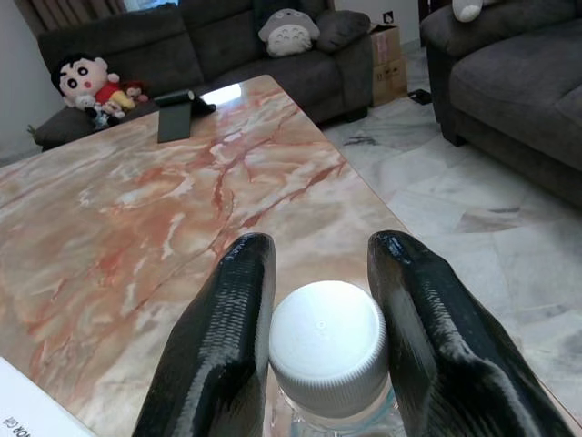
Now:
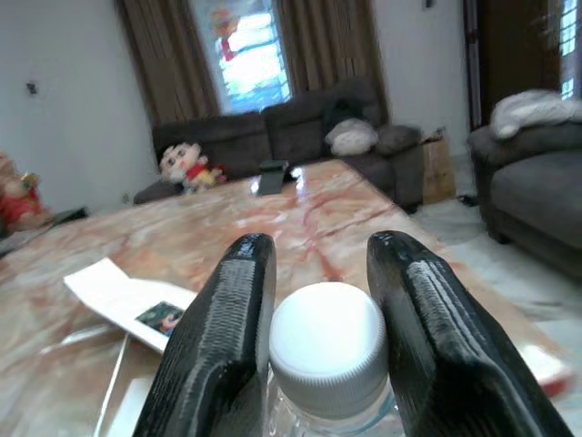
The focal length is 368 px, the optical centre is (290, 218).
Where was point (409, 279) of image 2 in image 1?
on the gripper
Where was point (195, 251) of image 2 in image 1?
[58, 259]
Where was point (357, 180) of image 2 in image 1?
[292, 109]
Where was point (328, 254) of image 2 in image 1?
hidden
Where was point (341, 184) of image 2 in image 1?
[270, 117]
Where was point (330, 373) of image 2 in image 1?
moved
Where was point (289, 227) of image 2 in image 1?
[194, 205]
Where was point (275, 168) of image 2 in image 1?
[177, 101]
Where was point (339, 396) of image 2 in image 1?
moved
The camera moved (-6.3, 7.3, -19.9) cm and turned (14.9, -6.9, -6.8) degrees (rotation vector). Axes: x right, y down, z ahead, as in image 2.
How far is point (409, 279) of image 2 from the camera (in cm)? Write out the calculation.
In image 1: it moves with the camera, so can't triangulate
Estimated depth ~ 7.0 cm
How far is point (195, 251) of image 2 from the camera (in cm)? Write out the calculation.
In image 1: (58, 259)
Lens distortion: small
With the camera's turn undone = (58, 259) rotated by (-14.9, 6.9, 6.8) degrees = (97, 329)
Parallax in x = 97 - 195 = -98 px
Pixels from centre = 97 - 290 = -193 px
Depth = (focal length * move right - pixels from centre * move ahead) / parallax = (368 * (-6.3) - (-193) * (-19.9)) / (-98) = (-2318.4 - 3840.7) / (-98) = -6159.1 / (-98) = 62.8 cm
